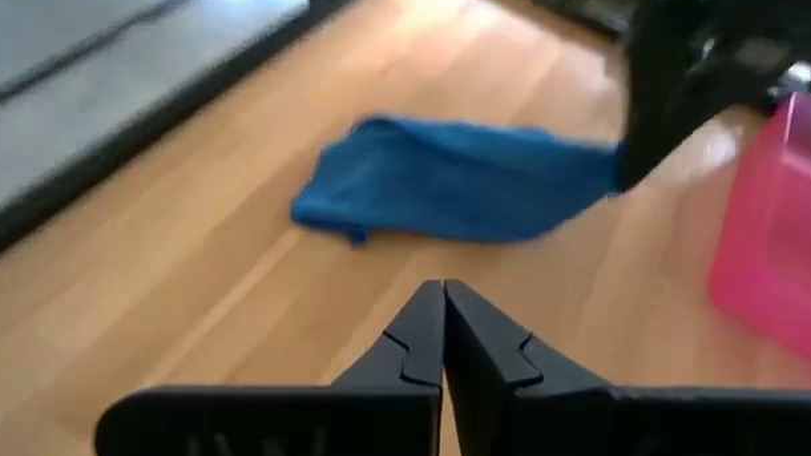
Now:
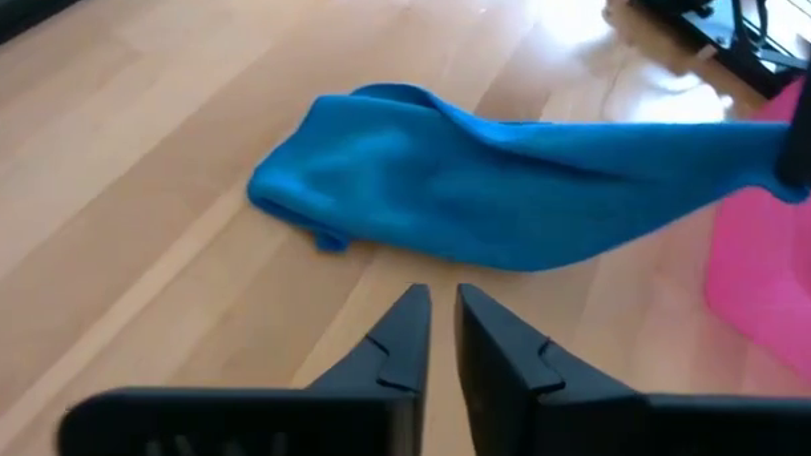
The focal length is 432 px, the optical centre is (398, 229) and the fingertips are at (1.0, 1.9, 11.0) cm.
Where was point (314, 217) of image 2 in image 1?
[346, 224]
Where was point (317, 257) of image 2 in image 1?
[349, 251]
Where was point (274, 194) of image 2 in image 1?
[311, 212]
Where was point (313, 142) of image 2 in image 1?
[329, 175]
